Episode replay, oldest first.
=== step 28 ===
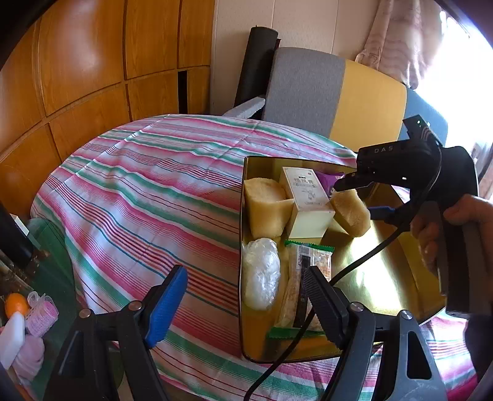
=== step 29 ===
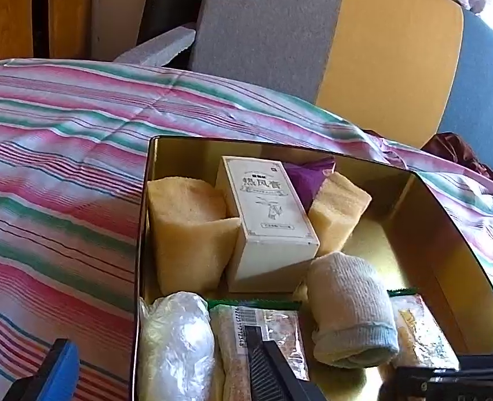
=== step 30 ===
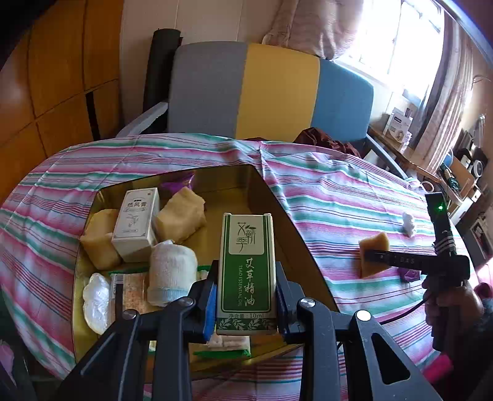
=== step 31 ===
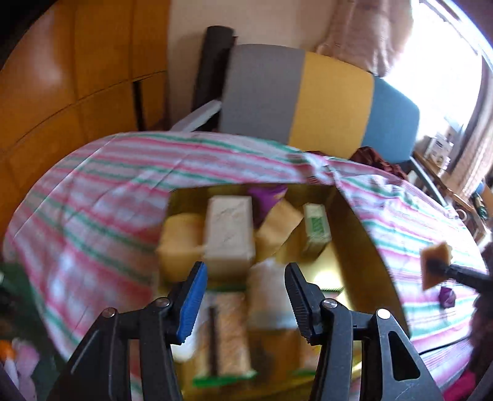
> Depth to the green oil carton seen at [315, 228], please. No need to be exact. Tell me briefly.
About 10 in.
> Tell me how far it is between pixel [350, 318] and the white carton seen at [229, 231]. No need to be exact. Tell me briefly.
They're about 7 in apart.
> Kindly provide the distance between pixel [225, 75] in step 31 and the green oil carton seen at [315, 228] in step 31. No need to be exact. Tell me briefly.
approx 36 in
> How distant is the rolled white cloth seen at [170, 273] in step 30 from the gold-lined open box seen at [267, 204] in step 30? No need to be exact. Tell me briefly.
Approximately 7 in.
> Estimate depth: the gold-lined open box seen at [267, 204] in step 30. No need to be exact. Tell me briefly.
Its depth is about 11 in.
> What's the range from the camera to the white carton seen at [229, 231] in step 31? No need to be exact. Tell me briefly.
I'd say 8 in.
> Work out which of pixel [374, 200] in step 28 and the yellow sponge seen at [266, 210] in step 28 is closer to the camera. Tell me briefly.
The yellow sponge seen at [266, 210] in step 28 is nearer.
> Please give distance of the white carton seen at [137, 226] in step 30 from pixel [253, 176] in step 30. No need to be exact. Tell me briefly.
It comes to 8 in.
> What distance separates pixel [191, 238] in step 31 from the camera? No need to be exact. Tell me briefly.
8 in.
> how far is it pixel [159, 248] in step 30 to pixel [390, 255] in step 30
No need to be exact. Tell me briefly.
Just about 11 in.
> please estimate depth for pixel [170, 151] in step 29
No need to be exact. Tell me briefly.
11 in from the camera.
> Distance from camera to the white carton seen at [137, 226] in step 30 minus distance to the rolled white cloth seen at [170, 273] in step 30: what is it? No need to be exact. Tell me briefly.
My estimate is 1 in.
